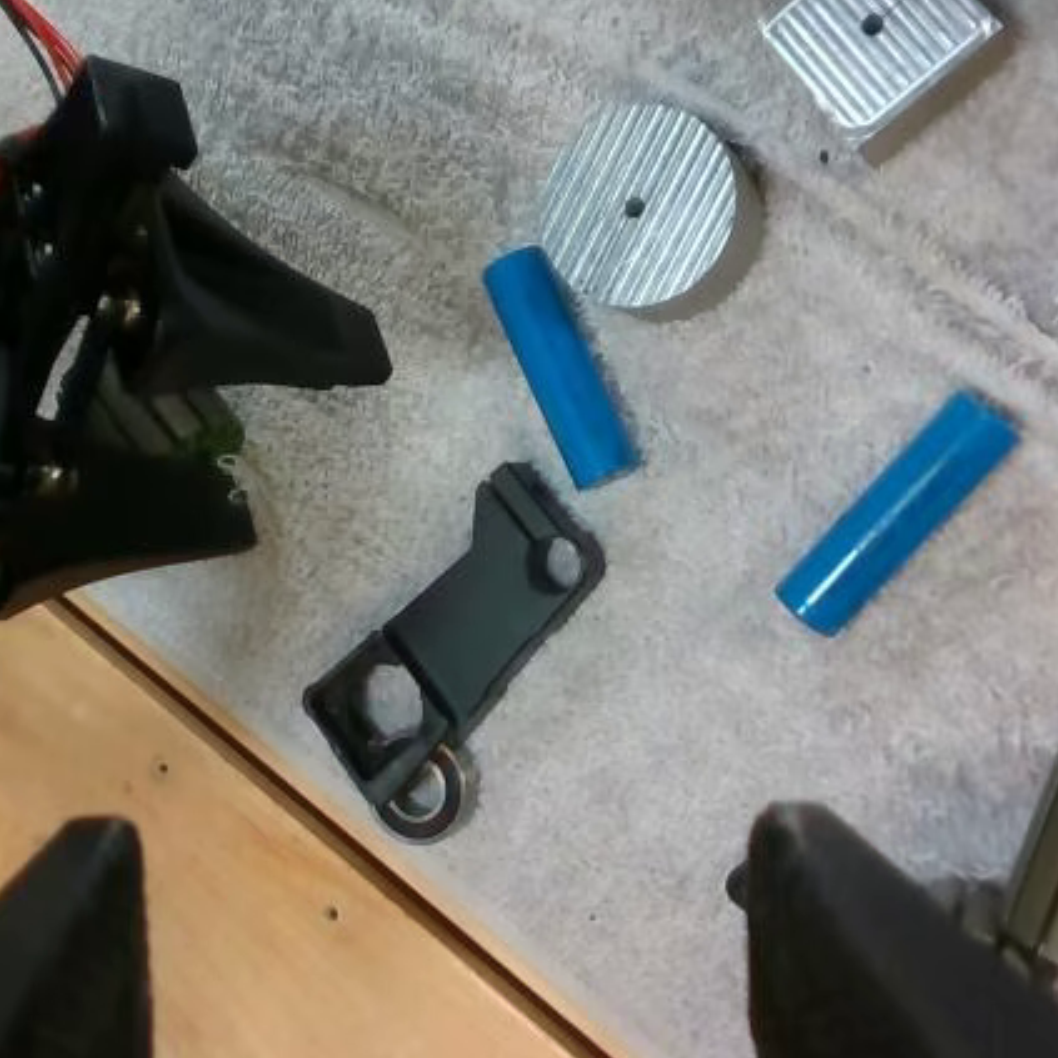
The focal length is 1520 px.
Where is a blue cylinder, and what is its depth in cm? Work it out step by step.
Pixel: (966, 441)
Opposite edges: (802, 618), (995, 408)
Span in the image = √((995 − 802)² + (618 − 408)²) = 285 px
Actual span ≈ 6.5 cm
Depth = focal length × actual span / span in the image = 1520 × 6.5 / 285 = 34.7 cm
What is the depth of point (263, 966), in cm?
45.2
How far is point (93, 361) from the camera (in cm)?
30.9
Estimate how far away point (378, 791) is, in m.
0.412
